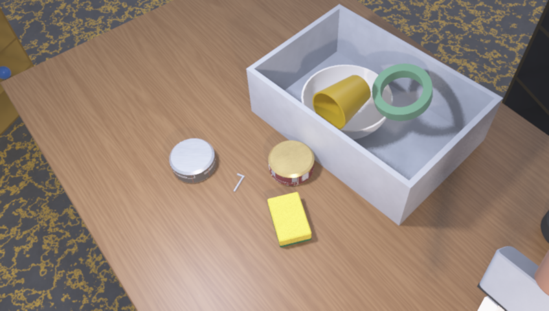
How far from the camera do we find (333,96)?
0.88 metres

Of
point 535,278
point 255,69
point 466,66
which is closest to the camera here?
point 535,278

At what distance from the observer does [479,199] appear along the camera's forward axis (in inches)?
36.10

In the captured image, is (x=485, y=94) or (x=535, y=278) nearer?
(x=535, y=278)

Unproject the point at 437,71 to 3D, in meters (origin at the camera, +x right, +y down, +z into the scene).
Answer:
(0.304, -0.156, 0.960)

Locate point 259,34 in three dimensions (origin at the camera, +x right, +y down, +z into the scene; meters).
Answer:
(-0.036, -0.282, 1.205)

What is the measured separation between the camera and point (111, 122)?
3.496 ft

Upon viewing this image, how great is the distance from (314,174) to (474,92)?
324 mm

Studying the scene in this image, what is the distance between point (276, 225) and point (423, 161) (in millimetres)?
311

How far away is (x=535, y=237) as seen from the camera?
868 millimetres

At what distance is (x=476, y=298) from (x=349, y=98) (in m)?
0.38

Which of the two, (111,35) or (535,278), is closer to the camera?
(535,278)

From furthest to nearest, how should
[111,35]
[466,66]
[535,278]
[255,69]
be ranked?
[466,66]
[111,35]
[255,69]
[535,278]

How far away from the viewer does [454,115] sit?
1.00 metres

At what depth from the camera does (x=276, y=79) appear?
1044 mm

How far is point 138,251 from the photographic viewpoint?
88.8 cm

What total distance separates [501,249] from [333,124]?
485 mm

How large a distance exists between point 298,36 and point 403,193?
0.39 m

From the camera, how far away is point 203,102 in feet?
3.56

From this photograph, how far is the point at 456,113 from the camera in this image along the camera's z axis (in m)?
0.99

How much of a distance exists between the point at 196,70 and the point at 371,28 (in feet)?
1.28

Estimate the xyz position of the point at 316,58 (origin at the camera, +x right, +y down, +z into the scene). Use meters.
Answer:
(0.091, -0.209, 1.111)
